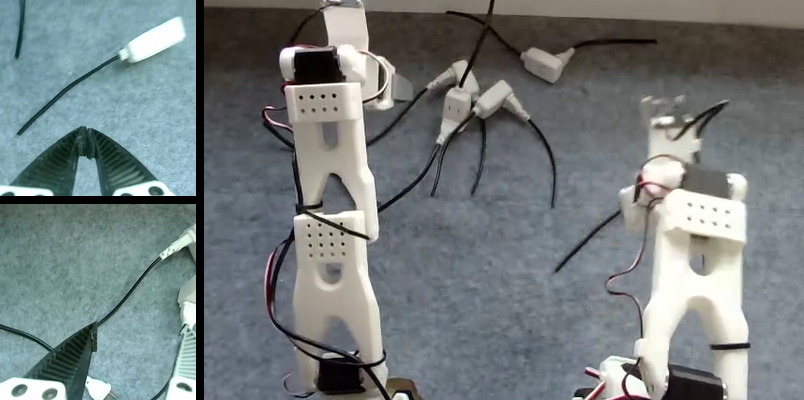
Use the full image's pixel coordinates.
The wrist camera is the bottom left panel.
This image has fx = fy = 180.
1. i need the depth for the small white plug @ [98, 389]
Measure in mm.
199 millimetres
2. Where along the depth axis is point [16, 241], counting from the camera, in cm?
22.9 centimetres
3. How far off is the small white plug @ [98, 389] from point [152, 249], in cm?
16.8 centimetres
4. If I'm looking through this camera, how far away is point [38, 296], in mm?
223 millimetres
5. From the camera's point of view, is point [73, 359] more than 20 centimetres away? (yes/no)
no
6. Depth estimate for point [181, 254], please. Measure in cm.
20.8 centimetres
